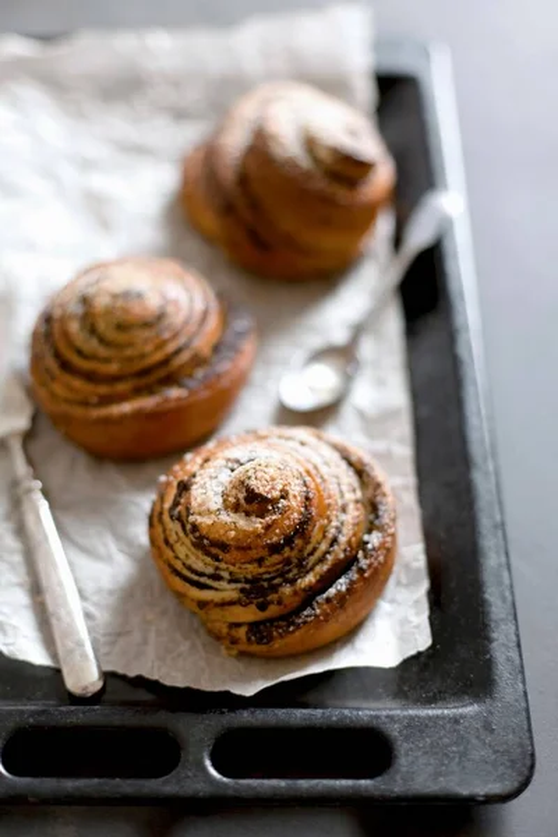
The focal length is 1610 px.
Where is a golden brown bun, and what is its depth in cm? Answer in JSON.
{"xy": [275, 539], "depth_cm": 58.9}
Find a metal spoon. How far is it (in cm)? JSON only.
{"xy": [341, 357], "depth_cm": 70.3}
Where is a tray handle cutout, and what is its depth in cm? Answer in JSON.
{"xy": [302, 753], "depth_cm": 57.6}
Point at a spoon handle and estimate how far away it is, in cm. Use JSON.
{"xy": [56, 582], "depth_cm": 60.6}
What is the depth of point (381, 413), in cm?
68.5
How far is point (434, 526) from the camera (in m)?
0.639
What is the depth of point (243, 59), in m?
0.809
